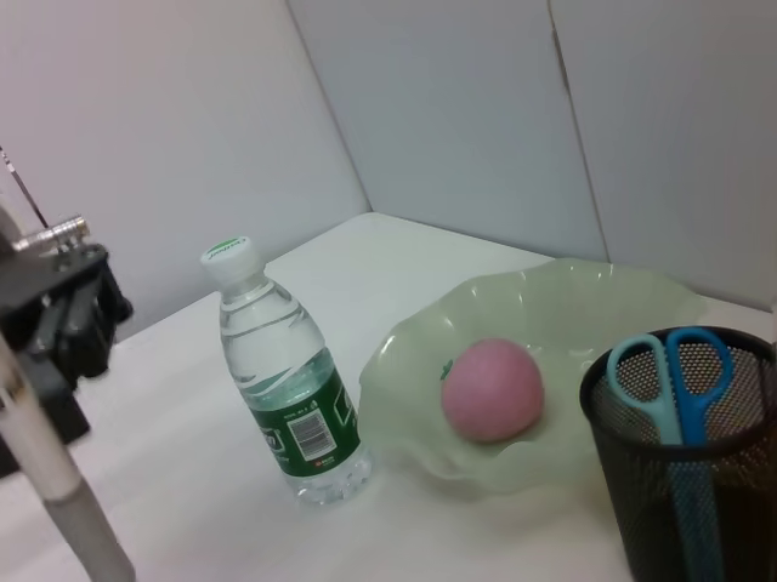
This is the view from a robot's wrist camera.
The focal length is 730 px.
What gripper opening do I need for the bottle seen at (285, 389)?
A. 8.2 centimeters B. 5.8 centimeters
B.
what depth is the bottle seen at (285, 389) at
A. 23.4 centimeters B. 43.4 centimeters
B.
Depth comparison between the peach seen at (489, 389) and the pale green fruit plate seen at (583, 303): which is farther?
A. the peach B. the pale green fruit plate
B.
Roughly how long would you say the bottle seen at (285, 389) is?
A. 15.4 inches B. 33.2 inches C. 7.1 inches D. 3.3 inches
C.
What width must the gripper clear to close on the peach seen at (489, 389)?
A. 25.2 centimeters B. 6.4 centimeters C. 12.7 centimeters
B.
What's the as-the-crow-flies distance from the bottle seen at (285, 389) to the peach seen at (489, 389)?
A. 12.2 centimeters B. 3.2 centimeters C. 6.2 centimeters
A.
